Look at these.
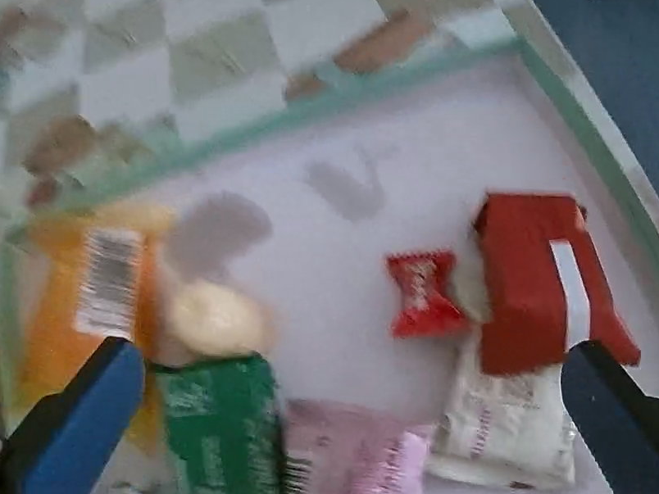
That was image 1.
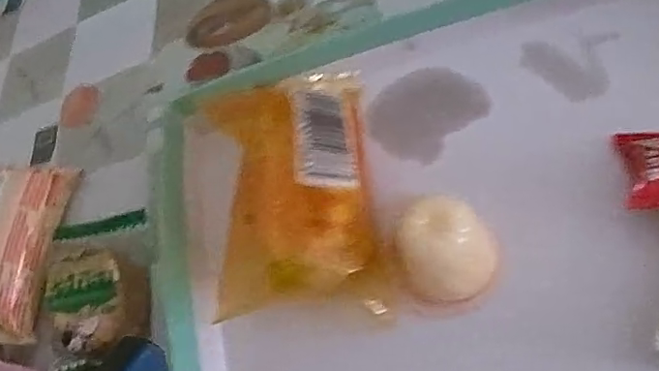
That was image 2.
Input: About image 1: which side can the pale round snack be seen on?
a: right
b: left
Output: b
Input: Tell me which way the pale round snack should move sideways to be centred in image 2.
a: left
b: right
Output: a
